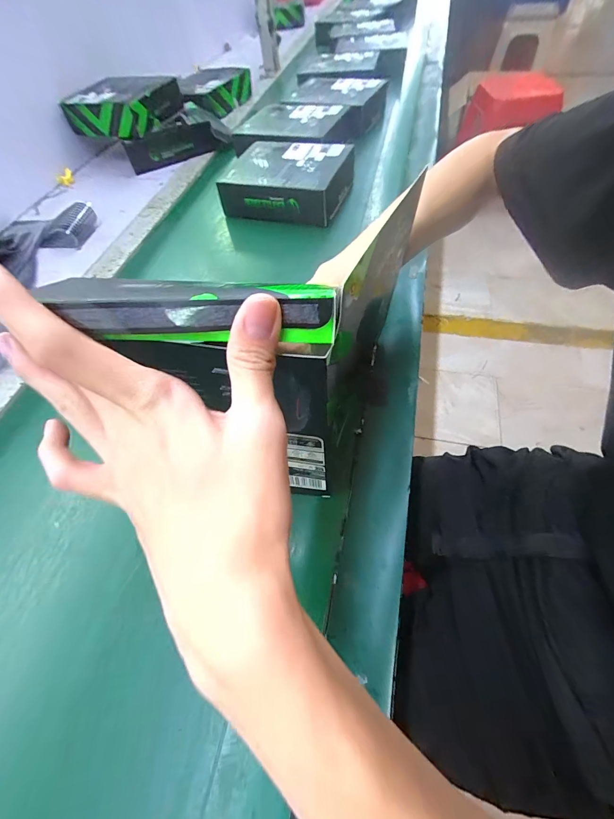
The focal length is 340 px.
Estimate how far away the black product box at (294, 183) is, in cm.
56.8
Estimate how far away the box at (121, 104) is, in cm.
66.6
